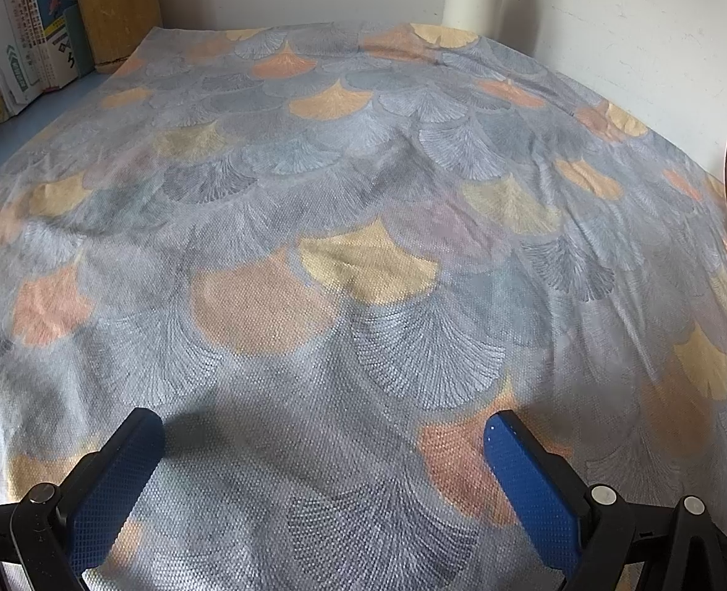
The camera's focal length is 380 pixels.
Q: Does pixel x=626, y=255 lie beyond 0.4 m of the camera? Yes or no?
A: No.
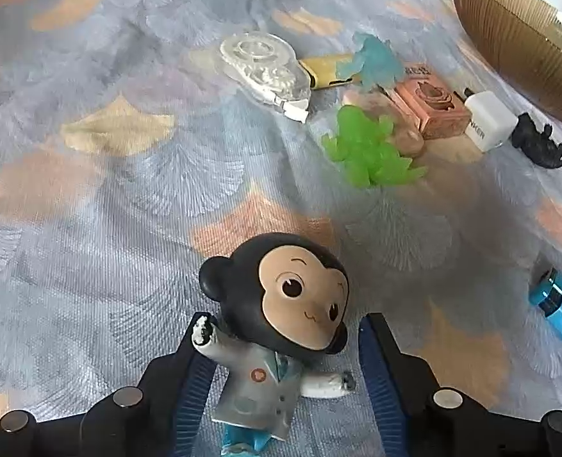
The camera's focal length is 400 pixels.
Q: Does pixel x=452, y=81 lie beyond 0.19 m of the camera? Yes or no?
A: Yes.
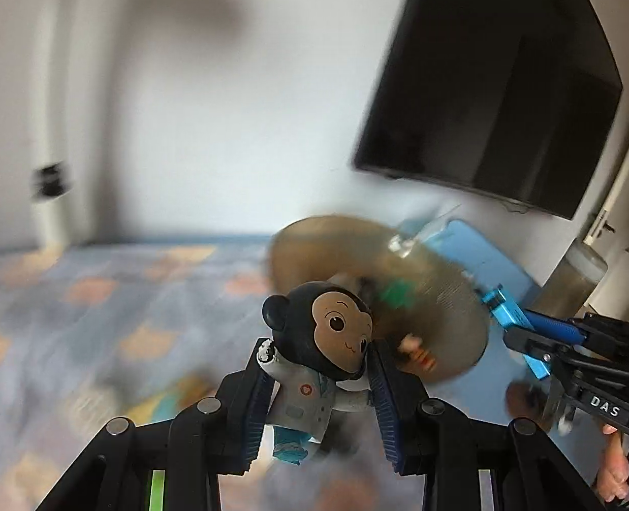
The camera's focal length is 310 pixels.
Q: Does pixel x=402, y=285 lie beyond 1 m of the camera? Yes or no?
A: No.
